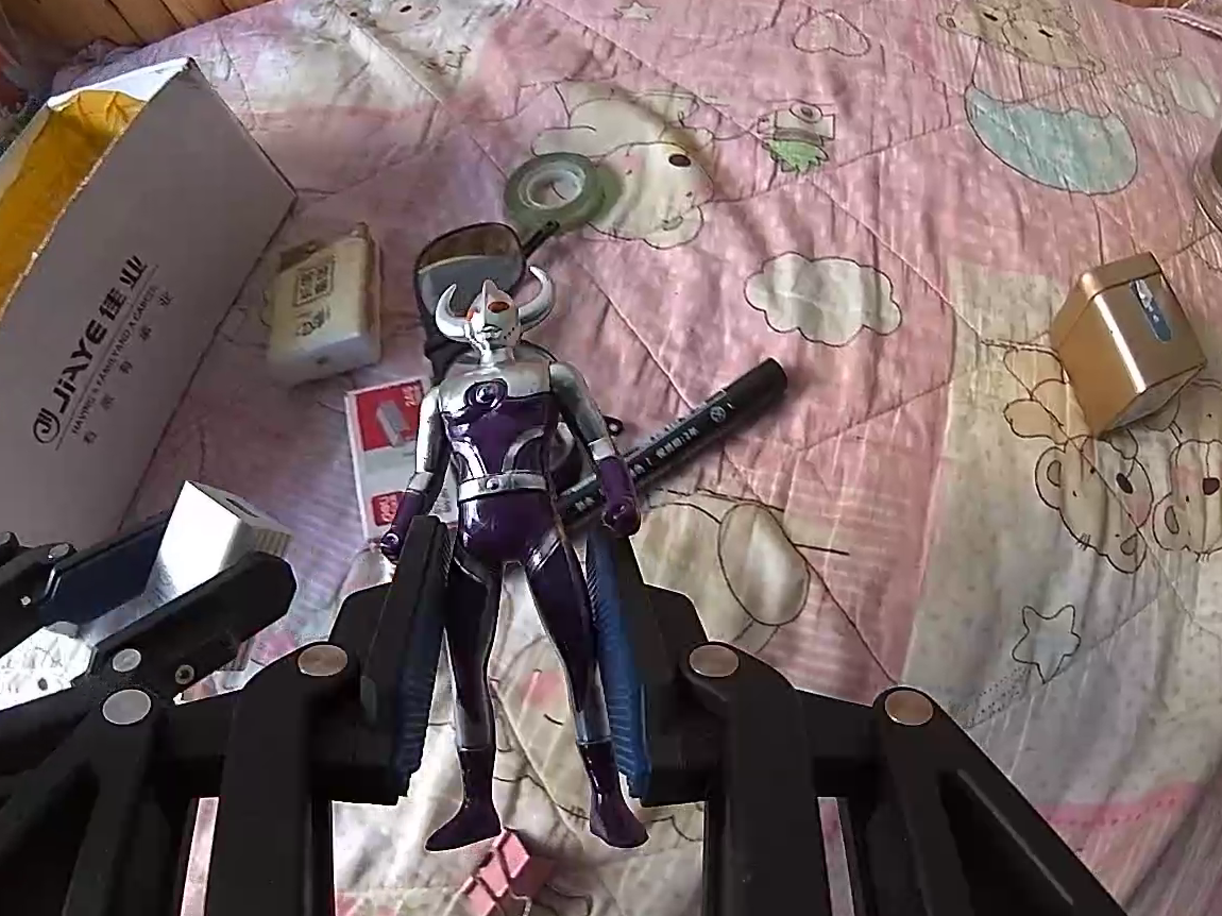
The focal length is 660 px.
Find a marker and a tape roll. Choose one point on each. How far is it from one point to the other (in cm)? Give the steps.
Marker: pixel (754, 392), depth ≈ 23.0 cm
Tape roll: pixel (559, 186), depth ≈ 31.9 cm
Difference in the image plane ≈ 12.0 cm
Depth difference = 31.9 - 23.0 = 8.9 cm
Distance = √(difference in the image plane² + depth difference²) = √(12.0² + 8.9²) = 14.9 cm
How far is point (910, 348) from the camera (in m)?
0.225
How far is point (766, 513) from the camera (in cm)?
21.6
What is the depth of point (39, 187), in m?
0.401
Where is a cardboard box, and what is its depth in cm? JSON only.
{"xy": [87, 283], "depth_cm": 26.6}
